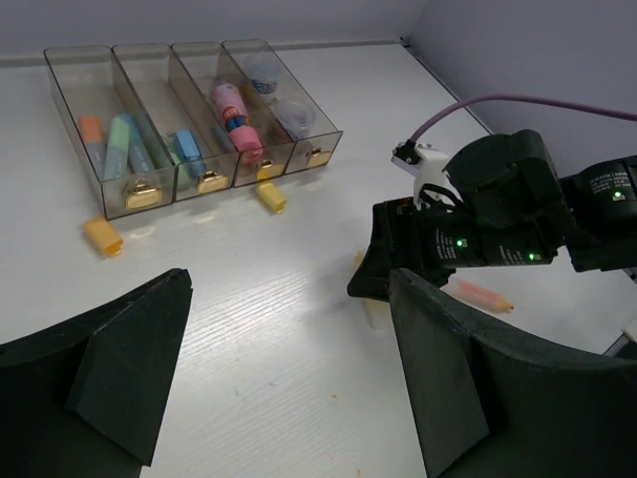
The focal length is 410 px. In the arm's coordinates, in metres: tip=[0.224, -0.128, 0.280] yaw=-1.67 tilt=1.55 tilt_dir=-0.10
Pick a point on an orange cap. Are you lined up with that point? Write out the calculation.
Orange cap: pixel (89, 126)
Going straight down, the gripper lands at: (205, 435)
Offset right in the image ≈ -0.186 m
Offset up in the image ≈ 0.319 m
Image right, in the arm's axes = (cos(yaw), sin(yaw)) = (cos(-1.67), sin(-1.67)) = (-0.099, -0.995)
Image up, in the arm's axes = (-sin(yaw), cos(yaw)) = (0.995, -0.099)
Move = offset right · image right + offset up · image up = -0.186 · (-0.099, -0.995) + 0.319 · (0.995, -0.099) = (0.336, 0.153) m
Goal = tip + move = (0.224, -0.128) + (0.336, 0.153) = (0.560, 0.025) m
Distance to move = √(0.336² + 0.153²) = 0.369 m
Lined up (within 0.02 m)? 0.369 ≥ 0.02, so no
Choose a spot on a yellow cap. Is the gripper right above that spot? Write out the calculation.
Yellow cap: pixel (102, 233)
Going straight down, the gripper lands at: (205, 435)
Offset right in the image ≈ -0.131 m
Offset up in the image ≈ 0.176 m
Image right, in the arm's axes = (cos(yaw), sin(yaw)) = (cos(-1.67), sin(-1.67)) = (-0.099, -0.995)
Image up, in the arm's axes = (-sin(yaw), cos(yaw)) = (0.995, -0.099)
Move = offset right · image right + offset up · image up = -0.131 · (-0.099, -0.995) + 0.176 · (0.995, -0.099) = (0.188, 0.113) m
Goal = tip + move = (0.224, -0.128) + (0.188, 0.113) = (0.412, -0.015) m
Distance to move = √(0.188² + 0.113²) = 0.219 m
Lined up (within 0.02 m)? 0.219 ≥ 0.02, so no
